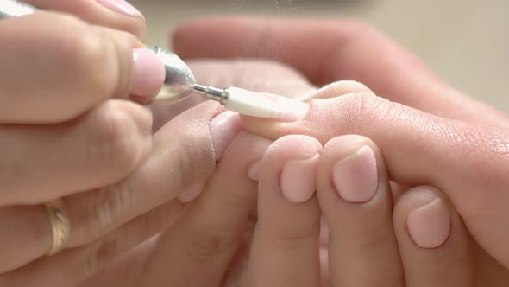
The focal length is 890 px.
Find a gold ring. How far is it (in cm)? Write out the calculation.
Pixel: (58, 226)
Opposite edges: (56, 200), (59, 251)
Size in the image = √((59 - 56)² + (251 - 200)²) = 51 px
Physical size ≈ 1.2 cm
Depth = focal length × physical size / size in the image = 890 × 1.2 / 51 = 20.9 cm
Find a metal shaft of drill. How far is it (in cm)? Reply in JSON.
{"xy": [212, 92], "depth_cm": 22.4}
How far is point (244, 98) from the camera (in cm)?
22.6
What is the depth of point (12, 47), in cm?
19.3
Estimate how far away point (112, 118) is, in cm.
20.2
